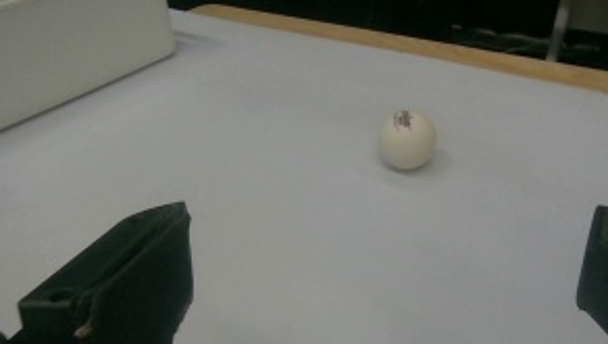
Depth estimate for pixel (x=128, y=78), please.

roughly 49.1 centimetres

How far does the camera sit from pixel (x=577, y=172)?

roughly 30.1 centimetres

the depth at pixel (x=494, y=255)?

roughly 24.8 centimetres

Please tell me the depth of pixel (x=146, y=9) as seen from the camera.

roughly 48.3 centimetres

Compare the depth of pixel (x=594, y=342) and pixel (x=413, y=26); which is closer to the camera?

pixel (x=594, y=342)

